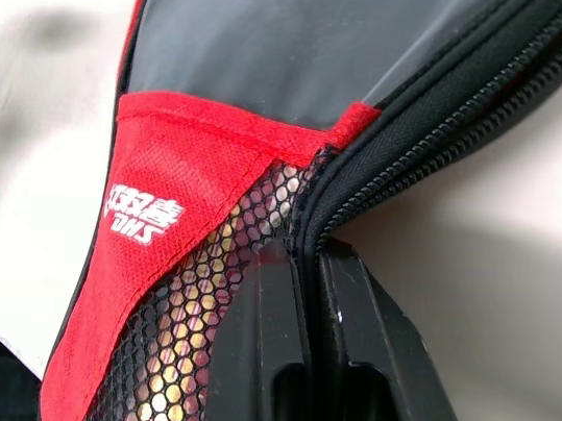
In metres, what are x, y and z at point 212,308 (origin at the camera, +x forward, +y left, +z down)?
(0.100, 0.017, 0.024)

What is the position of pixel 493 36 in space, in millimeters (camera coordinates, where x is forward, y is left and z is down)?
(76, -39, -32)

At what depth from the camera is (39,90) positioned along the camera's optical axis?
24.7 centimetres

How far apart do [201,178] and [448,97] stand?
6.7 cm

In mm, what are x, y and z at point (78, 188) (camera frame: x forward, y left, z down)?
(199, 102, -11)

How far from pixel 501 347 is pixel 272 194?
61 mm

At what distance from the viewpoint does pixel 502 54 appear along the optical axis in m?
0.076

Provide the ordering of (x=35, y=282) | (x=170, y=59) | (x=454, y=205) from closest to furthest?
(x=454, y=205)
(x=170, y=59)
(x=35, y=282)

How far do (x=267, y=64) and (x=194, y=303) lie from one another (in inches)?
2.92

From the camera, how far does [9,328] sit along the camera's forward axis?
0.642 ft

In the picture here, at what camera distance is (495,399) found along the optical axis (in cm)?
8.7

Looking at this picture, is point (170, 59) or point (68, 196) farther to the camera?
point (68, 196)

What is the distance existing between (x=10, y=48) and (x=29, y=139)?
0.098 meters

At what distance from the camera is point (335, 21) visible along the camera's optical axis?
4.57 inches

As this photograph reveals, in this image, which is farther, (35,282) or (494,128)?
(35,282)

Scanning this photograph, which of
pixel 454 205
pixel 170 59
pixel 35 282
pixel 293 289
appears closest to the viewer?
pixel 293 289

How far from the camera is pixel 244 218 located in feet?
0.342

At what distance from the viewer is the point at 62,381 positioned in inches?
4.97

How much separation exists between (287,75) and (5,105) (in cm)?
24.1

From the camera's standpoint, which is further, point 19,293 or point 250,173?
point 19,293

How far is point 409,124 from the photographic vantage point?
0.079 metres

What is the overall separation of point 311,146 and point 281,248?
0.026 metres

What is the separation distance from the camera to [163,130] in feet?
0.428
